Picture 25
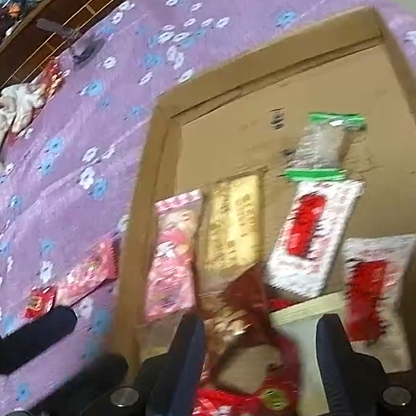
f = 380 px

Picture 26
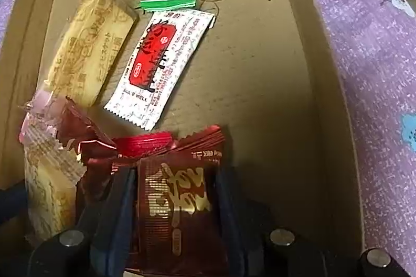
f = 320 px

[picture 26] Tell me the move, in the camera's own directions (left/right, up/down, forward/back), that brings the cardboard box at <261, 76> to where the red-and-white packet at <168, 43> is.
left 1.8 inches, up 0.7 inches, forward 0.7 inches

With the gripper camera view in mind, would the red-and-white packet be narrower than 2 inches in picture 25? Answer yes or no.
yes

